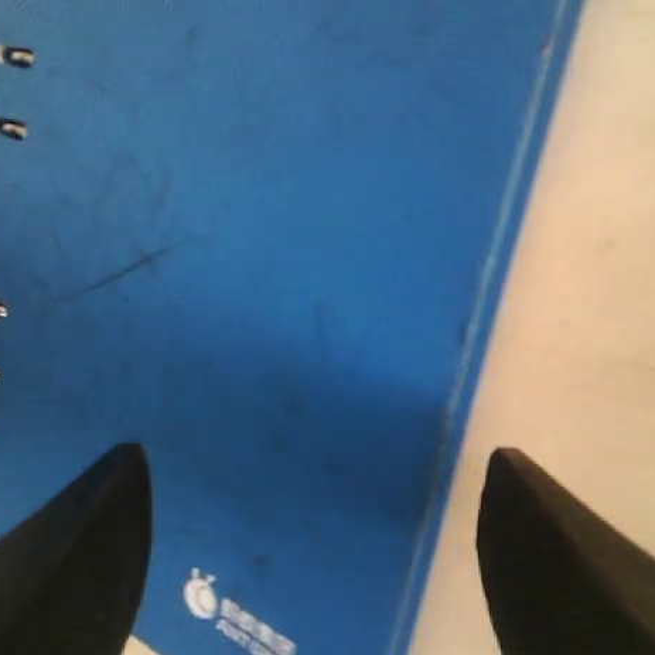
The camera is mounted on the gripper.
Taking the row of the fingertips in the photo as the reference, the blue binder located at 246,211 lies above it.
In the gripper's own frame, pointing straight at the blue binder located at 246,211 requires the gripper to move up.
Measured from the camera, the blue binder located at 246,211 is 15.2 centimeters away.
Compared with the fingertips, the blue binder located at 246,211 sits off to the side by 1.5 centimeters left.
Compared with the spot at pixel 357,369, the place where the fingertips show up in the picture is lower.
